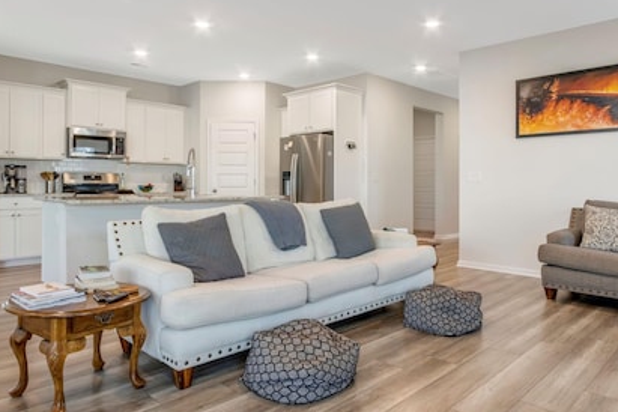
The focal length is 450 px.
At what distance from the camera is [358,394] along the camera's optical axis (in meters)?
2.31

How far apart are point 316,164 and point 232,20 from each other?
2.43 meters

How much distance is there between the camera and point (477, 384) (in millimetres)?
2359

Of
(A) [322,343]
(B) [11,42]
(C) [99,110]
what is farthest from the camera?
(C) [99,110]

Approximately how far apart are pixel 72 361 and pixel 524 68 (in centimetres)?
491

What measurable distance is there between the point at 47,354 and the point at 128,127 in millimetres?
5441

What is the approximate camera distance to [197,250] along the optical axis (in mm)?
2871

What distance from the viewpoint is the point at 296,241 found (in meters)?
3.50

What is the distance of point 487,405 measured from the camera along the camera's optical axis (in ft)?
7.03

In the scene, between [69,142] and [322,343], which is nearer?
[322,343]

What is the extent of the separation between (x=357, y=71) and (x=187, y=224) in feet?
14.0

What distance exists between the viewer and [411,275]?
3.74m

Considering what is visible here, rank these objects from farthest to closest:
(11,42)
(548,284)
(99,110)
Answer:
(99,110) > (11,42) > (548,284)

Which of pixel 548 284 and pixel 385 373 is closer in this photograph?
pixel 385 373

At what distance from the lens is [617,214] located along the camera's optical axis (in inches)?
150

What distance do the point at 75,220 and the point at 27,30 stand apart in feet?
8.26

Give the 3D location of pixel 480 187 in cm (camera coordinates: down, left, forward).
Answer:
(-23, -206, 525)

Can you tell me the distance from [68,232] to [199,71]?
3492mm

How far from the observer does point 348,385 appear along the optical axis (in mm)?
2386

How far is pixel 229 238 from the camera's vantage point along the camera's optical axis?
3066 millimetres

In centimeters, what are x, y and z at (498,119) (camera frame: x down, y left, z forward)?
(-101, -222, 505)

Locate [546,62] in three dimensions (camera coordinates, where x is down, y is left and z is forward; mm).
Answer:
(-1567, -2595, 4628)

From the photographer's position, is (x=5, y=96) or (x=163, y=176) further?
(x=163, y=176)
